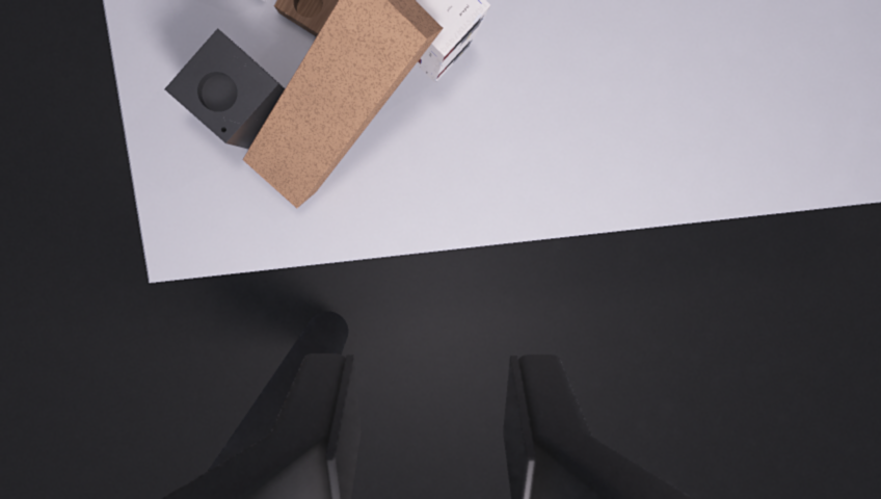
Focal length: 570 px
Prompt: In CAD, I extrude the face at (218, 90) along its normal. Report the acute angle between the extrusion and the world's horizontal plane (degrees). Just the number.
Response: 90

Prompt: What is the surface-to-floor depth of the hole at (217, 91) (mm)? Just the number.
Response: 10

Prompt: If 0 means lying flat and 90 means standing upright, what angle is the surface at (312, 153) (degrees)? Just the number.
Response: 36

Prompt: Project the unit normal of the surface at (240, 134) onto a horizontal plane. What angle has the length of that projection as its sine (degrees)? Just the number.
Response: 89

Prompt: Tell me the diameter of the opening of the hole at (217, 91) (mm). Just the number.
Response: 31

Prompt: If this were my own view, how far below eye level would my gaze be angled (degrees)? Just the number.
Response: 83

